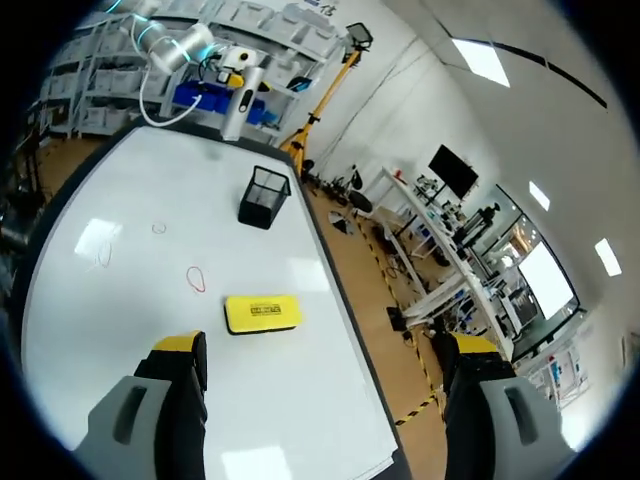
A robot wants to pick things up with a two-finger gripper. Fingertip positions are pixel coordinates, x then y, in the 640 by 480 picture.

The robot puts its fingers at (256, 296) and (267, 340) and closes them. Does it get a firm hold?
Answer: Yes

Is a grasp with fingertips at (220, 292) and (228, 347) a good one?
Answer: No

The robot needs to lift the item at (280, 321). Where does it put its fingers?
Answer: [[253, 293], [273, 343]]

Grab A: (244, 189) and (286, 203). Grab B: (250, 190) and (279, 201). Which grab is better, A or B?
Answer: A

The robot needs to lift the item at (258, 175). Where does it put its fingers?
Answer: [[244, 188], [286, 204]]

